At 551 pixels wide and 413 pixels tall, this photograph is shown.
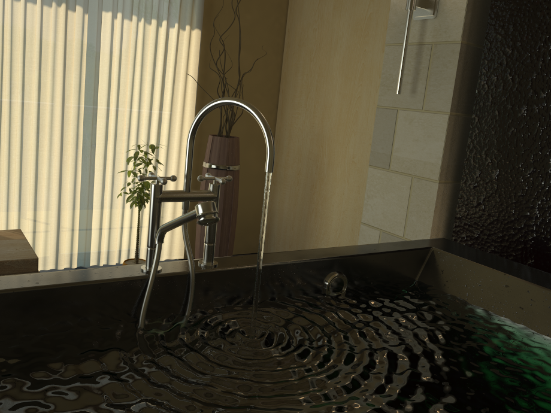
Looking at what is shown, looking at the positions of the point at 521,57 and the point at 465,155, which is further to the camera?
the point at 465,155

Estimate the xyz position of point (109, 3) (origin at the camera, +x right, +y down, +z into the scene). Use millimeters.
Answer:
(-1005, -1235, 3185)

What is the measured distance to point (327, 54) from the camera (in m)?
3.54

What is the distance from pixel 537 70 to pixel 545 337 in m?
1.07

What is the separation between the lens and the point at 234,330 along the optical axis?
1335 mm

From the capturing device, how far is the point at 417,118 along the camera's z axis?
8.22ft

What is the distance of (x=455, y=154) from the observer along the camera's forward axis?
244 cm

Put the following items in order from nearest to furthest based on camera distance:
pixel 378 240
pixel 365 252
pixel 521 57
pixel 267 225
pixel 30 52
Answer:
pixel 365 252, pixel 521 57, pixel 378 240, pixel 30 52, pixel 267 225

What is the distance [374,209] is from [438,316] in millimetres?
1228

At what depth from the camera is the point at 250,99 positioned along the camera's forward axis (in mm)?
3905

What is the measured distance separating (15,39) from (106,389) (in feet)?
8.43

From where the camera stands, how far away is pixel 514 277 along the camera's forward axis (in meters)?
1.66

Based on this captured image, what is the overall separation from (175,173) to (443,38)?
2022 millimetres

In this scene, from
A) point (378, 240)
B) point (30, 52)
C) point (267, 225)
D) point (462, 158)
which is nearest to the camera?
point (462, 158)

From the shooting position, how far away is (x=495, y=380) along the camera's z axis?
1.23 meters

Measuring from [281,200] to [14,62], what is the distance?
79.1 inches

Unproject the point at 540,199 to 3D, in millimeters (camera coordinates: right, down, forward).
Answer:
(1015, -29, 2042)

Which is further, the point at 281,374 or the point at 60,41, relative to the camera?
the point at 60,41

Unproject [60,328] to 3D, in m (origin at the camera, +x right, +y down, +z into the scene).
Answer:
(-0.50, 0.28, 1.23)

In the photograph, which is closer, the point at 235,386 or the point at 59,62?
the point at 235,386

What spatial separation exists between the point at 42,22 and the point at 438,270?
8.37ft

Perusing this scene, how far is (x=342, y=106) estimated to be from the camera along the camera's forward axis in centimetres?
343

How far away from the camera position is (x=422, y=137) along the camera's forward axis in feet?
8.16
